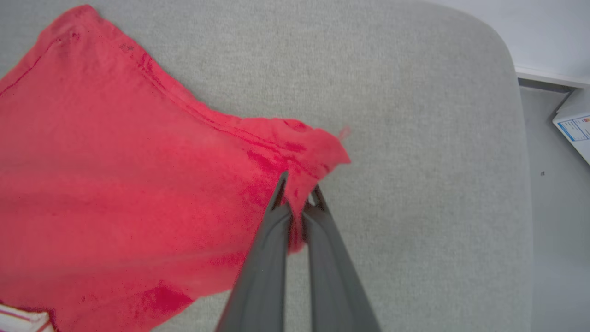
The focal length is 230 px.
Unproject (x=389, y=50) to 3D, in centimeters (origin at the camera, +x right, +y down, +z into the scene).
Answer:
(10.0, -11.8, 23.1)

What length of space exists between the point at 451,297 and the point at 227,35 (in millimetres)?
321

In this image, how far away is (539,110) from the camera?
1.829 ft

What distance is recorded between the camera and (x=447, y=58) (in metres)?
0.236

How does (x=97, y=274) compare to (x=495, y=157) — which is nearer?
(x=97, y=274)

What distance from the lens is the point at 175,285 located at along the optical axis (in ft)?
0.588

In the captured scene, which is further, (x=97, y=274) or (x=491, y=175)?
(x=491, y=175)

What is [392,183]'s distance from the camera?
7.96 inches

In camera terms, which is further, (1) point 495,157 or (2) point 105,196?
(1) point 495,157

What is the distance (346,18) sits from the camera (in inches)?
9.40

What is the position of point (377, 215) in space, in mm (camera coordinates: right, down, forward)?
(73, 45, 196)

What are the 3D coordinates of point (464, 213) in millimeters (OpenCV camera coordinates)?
(159, 46, 205)

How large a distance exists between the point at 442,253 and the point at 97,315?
0.965 feet

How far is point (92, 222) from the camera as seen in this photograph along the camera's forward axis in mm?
181

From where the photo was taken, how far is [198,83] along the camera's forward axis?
20.8cm

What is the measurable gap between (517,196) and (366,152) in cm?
16.5

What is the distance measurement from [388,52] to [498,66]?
5.44 inches

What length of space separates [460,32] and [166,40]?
32.1 cm

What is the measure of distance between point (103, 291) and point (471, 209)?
327mm

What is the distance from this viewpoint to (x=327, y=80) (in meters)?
0.217

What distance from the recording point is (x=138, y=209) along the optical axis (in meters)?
0.184
